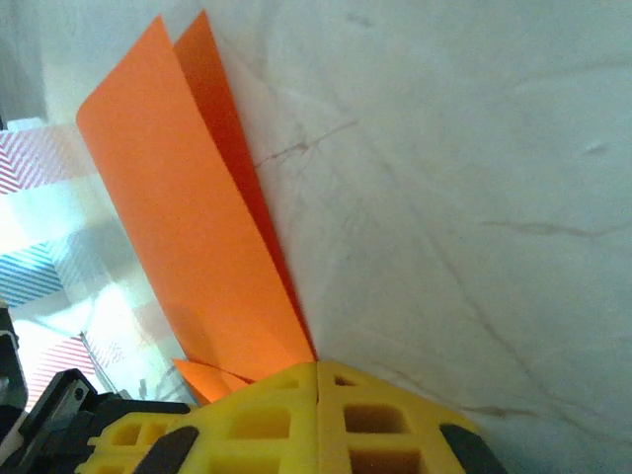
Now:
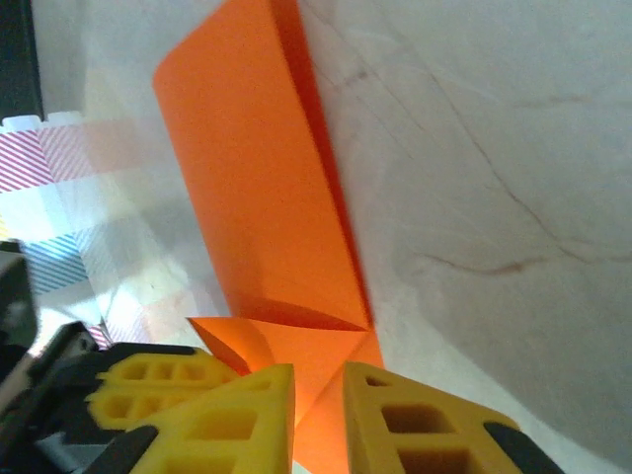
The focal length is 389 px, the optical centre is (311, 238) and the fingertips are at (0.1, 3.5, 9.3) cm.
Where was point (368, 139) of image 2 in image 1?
[315, 223]
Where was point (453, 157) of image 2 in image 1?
[416, 267]
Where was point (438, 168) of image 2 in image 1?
[398, 275]
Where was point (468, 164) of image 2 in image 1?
[434, 279]
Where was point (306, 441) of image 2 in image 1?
out of view
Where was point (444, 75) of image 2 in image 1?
[402, 167]
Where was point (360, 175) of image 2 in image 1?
[308, 260]
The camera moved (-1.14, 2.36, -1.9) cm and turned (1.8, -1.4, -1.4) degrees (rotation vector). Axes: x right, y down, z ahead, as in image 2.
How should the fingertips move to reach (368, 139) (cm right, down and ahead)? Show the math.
Same point in image 1: (315, 223)
Lens distortion: small
Without the rotation = (315, 223) rotated by (-1.8, 1.4, 1.4) degrees = (325, 235)
Shift in y = 235 - 139 = 96 px
Pixels from centre = 235 - 238 = -3 px
Depth = (focal length × move down - pixels from centre × move ahead) / shift = (389 × 2.36 - (-3) × (-1.9)) / 96 = (918.04 - 5.7) / 96 = 912.34 / 96 = 9.5 cm
Right of the camera = (x - centre x) × depth / focal length = (368 - 311) × 9.5 / 389 = 1.4 cm
Down from the camera = (y - centre y) × depth / focal length = (139 - 238) × 9.5 / 389 = -2.4 cm
Offset = (right, down, depth) - fingertips = (1.4, -2.4, 9.5) - (0.1, 3.5, 9.3) = (1.3, -5.9, 0.2) cm
Would the fingertips close on that exact spot? no
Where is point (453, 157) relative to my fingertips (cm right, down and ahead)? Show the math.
Same point in image 1: (416, 267)
Lens distortion: small
Without the rotation = (416, 267) rotated by (-1.8, 1.4, 1.4) degrees = (426, 282)
Shift in y = 282 - 157 = 125 px
Pixels from centre = 282 - 238 = 44 px
Depth = (focal length × move down - pixels from centre × move ahead) / shift = (389 × 2.36 - 44 × (-1.9)) / 125 = (918.04 - (-83.6)) / 125 = 1001.64 / 125 = 8.0 cm
Right of the camera = (x - centre x) × depth / focal length = (453 - 311) × 8.0 / 389 = 2.9 cm
Down from the camera = (y - centre y) × depth / focal length = (157 - 238) × 8.0 / 389 = -1.7 cm
Offset = (right, down, depth) - fingertips = (2.9, -1.7, 8.0) - (0.1, 3.5, 9.3) = (2.8, -5.2, -1.3) cm
Would the fingertips close on that exact spot? no
